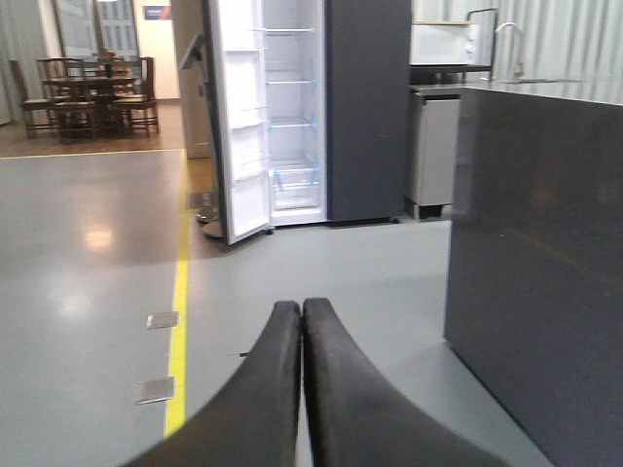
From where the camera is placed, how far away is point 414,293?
6.911 ft

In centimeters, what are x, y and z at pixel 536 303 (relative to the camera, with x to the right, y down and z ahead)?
(60.6, 23.3, 124.2)

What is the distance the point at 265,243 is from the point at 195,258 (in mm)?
402

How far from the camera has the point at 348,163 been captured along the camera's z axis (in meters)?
2.832

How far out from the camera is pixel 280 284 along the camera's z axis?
7.272ft

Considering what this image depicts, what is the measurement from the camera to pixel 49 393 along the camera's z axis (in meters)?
1.537

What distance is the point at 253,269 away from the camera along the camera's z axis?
2380 mm

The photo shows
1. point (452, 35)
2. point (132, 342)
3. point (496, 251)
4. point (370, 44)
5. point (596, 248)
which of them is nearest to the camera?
point (596, 248)

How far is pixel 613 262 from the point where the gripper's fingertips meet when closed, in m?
1.093

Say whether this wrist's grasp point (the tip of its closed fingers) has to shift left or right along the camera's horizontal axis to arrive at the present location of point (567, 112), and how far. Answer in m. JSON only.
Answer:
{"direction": "right", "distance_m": 0.587}

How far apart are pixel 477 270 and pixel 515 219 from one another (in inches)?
10.42

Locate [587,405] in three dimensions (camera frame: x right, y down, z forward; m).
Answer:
(0.655, 0.442, 1.104)

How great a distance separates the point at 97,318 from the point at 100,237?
1.006 m

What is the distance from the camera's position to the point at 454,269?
1.631 m

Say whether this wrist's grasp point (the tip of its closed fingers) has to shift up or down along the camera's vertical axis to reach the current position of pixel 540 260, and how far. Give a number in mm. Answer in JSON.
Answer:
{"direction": "down", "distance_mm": 91}

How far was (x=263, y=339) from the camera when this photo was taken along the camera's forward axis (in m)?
0.094

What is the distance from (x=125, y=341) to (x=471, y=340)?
1235mm

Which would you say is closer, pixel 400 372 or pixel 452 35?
pixel 400 372

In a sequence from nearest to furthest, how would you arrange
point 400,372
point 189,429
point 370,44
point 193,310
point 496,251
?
point 189,429
point 496,251
point 400,372
point 193,310
point 370,44

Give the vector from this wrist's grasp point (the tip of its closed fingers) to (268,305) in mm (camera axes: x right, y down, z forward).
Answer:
(-136, 364, 1915)

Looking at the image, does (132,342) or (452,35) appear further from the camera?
(452,35)

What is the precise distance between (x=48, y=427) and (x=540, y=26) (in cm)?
400.4

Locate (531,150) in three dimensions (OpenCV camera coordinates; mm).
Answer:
(570, -152, 1192)

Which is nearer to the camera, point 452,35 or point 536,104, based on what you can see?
point 536,104

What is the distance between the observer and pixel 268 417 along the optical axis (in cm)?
6.9

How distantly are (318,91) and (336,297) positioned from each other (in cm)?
125.5

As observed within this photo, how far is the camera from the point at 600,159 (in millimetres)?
1003
